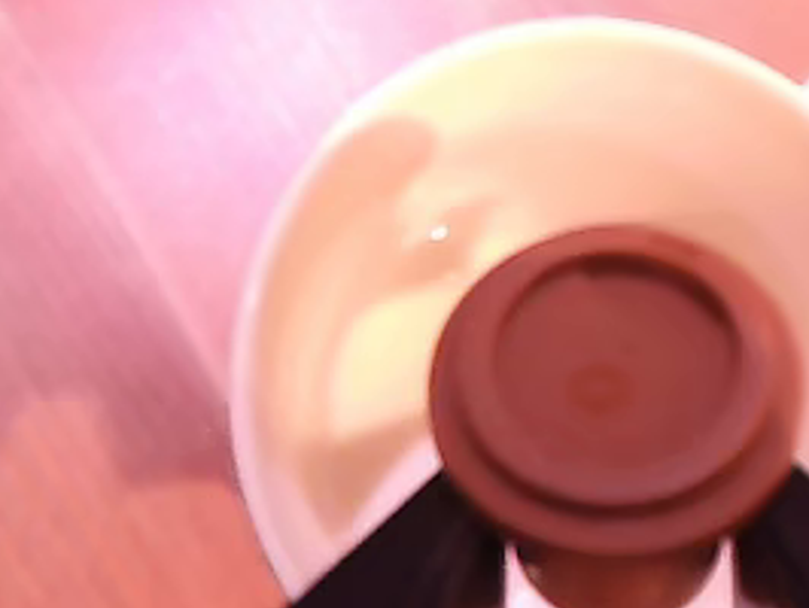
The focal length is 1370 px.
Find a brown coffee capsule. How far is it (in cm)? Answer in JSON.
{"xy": [618, 369], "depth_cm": 9.8}
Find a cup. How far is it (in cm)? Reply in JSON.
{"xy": [524, 135], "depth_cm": 16.4}
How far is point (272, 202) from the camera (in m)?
0.226
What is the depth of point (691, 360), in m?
0.099
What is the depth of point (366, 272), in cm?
15.3
